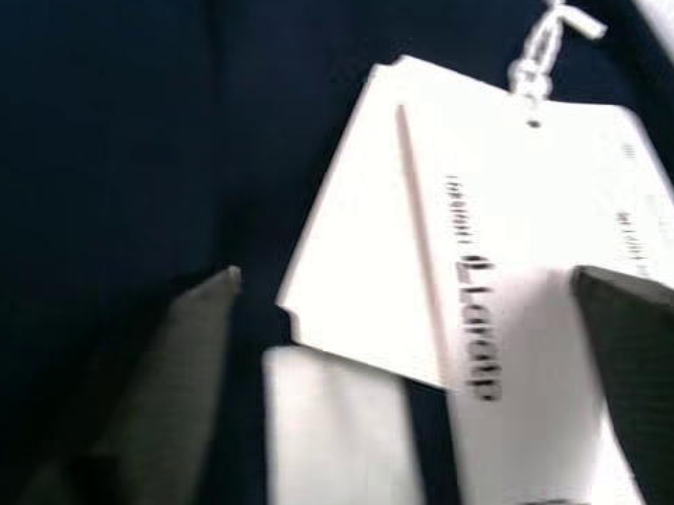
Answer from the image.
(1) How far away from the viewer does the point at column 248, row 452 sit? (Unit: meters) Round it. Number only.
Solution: 0.09
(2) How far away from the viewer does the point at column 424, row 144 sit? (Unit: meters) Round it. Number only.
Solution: 0.11
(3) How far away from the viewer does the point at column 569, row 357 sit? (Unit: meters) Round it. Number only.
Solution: 0.10
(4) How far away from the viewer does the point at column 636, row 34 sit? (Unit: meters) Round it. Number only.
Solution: 0.14
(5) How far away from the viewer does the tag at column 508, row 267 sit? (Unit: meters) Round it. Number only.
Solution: 0.11
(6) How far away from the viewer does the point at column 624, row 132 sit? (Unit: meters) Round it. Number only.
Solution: 0.13
